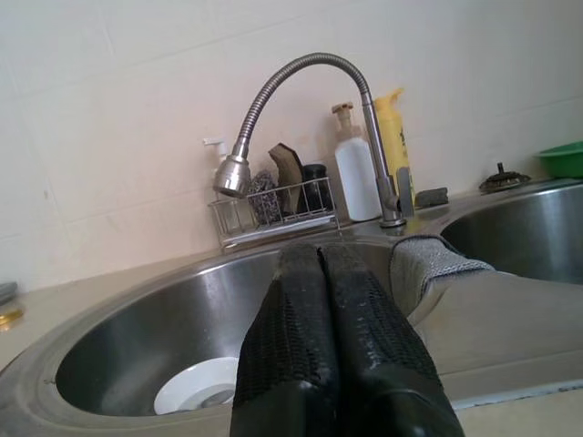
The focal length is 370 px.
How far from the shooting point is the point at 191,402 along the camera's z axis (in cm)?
44.8

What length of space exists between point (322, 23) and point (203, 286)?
45.9 cm

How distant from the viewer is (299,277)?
0.074m

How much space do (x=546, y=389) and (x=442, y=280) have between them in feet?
0.478

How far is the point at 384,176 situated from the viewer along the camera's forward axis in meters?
0.528

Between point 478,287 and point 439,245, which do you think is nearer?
point 478,287

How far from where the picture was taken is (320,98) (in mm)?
623

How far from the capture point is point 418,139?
618 millimetres

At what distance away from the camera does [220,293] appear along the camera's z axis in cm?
54.7

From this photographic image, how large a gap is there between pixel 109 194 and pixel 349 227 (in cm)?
43.0

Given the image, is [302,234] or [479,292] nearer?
[479,292]

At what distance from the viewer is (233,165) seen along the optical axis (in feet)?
1.339

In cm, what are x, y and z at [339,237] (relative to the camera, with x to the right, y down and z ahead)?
(6.8, 2.8, 55.2)

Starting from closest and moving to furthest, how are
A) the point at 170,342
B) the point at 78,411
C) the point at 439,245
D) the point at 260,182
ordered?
1. the point at 78,411
2. the point at 439,245
3. the point at 170,342
4. the point at 260,182

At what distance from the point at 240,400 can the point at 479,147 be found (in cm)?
65.9

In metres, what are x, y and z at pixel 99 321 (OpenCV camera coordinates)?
(-0.222, 0.119, 0.423)

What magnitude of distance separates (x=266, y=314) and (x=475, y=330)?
19.9cm

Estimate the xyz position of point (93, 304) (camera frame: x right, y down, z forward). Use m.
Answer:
(-0.273, 0.118, 0.504)

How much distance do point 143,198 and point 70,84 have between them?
230 millimetres

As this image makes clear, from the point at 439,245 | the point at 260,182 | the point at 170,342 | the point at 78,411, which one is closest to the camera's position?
the point at 78,411

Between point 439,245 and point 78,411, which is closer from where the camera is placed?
point 78,411

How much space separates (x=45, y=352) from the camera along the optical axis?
0.354m

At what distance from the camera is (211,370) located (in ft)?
1.616
